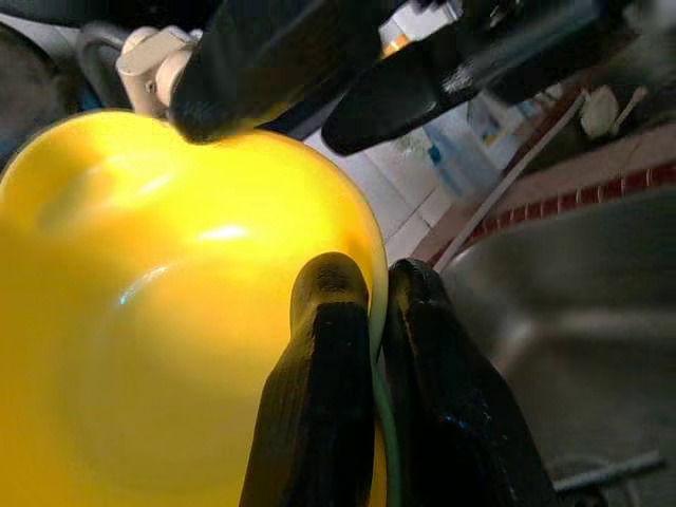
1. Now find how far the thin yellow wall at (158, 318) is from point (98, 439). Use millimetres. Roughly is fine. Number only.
40
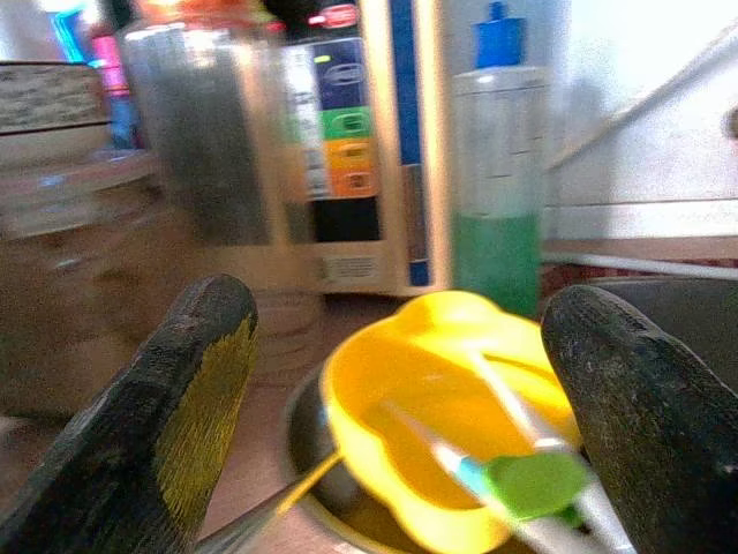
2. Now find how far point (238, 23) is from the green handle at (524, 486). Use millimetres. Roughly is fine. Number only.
252
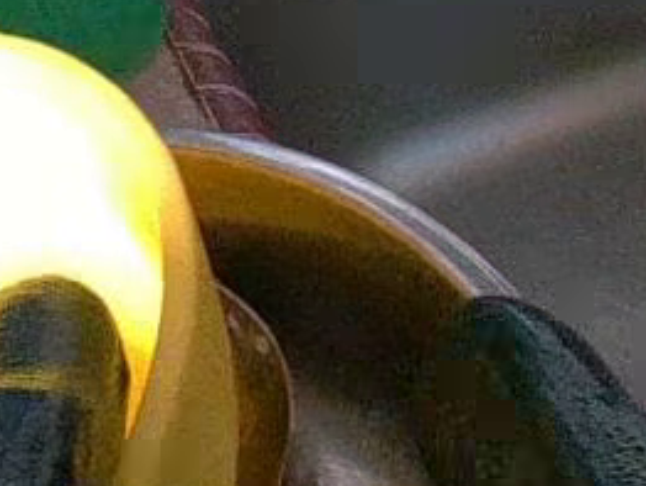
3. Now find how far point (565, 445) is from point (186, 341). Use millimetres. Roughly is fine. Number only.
38
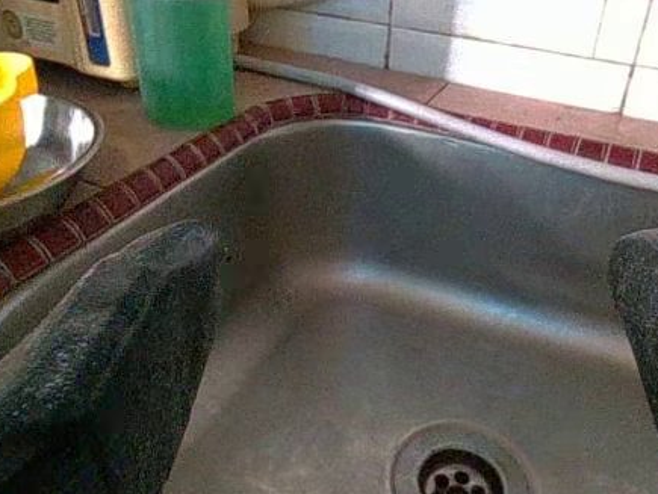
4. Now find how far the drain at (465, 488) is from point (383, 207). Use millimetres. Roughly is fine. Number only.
198
